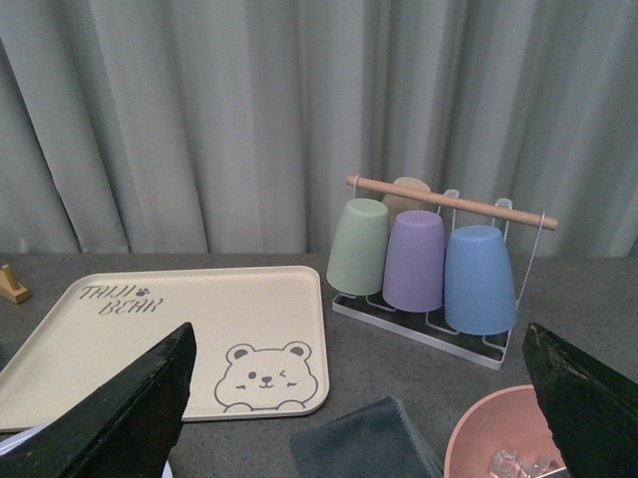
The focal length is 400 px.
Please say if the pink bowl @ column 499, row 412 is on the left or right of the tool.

right

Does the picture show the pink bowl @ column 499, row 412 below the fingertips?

yes

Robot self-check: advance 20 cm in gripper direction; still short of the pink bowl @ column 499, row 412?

no

